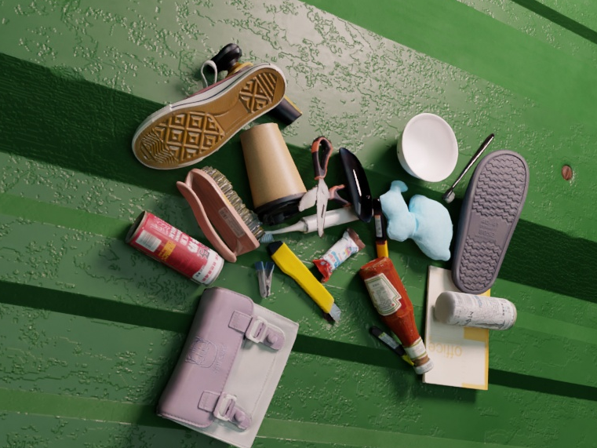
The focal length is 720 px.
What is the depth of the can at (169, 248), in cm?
102.5
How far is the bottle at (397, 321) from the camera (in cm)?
120.1
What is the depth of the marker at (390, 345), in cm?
122.6
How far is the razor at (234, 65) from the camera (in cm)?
111.6
